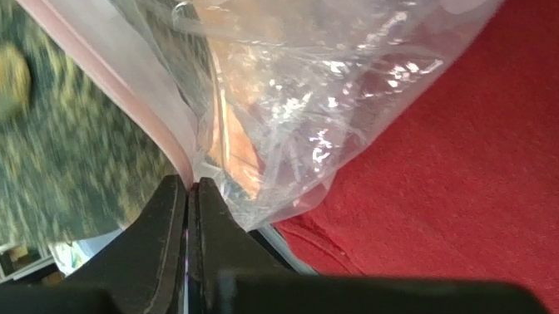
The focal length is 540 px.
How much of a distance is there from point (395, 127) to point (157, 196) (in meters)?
0.098

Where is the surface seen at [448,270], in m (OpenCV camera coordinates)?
(0.056, 0.038, 0.197)

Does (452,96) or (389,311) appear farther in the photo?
(452,96)

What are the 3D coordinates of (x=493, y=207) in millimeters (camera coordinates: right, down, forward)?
(61, 14, 171)

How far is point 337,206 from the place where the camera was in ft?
0.781

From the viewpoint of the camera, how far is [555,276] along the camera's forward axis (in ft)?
0.539

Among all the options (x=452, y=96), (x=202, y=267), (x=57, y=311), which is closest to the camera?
(x=57, y=311)

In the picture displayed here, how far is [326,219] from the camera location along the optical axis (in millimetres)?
248

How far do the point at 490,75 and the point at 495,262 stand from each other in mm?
61

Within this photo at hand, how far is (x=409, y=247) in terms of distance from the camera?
20.9cm

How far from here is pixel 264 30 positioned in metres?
0.156

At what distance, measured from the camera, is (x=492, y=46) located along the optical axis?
150 millimetres

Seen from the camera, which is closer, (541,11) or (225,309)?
(225,309)

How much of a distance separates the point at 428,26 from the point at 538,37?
25 millimetres

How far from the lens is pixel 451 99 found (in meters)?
0.167

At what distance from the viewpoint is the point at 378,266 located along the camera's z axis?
23.0cm

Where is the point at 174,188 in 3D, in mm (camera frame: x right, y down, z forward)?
(-26, 8, 129)

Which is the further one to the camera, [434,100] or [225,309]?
[434,100]

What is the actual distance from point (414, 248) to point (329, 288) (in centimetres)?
17.9

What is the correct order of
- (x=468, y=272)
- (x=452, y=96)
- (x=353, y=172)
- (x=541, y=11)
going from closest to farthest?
(x=541, y=11), (x=452, y=96), (x=468, y=272), (x=353, y=172)

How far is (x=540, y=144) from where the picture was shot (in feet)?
0.490

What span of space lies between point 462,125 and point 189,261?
0.106 metres
